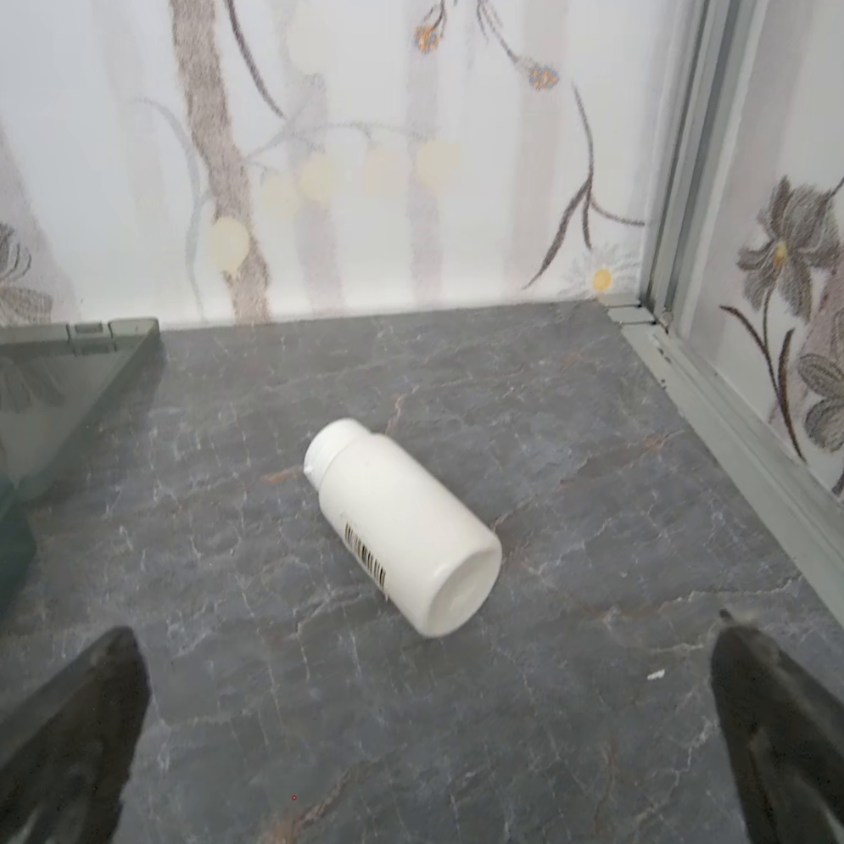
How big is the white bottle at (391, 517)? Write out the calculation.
Actual size: about 11.0 cm
Opposite edges: (313, 439), (479, 605)
Size in the image = sqrt((479 - 313)^2 + (605 - 439)^2) = 235 px
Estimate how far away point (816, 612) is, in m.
0.260
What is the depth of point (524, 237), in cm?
52.7
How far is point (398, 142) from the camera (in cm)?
47.9
